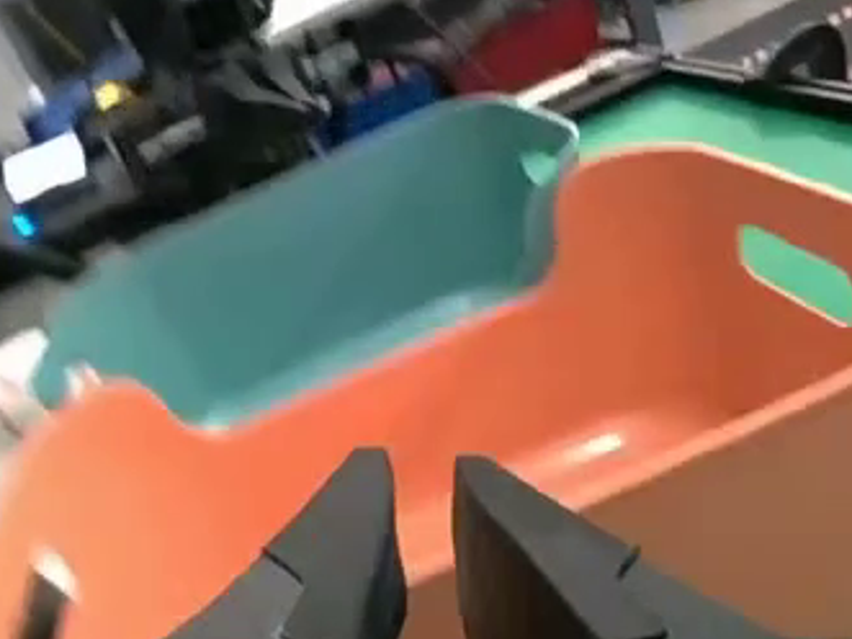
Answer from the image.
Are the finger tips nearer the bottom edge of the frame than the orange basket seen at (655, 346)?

Yes.

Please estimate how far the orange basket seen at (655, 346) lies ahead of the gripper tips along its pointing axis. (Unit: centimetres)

Around 23.3 centimetres.

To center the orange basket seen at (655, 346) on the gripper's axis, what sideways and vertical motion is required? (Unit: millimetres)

Right by 120 millimetres and down by 69 millimetres.

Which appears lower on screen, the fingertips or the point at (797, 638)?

The point at (797, 638).

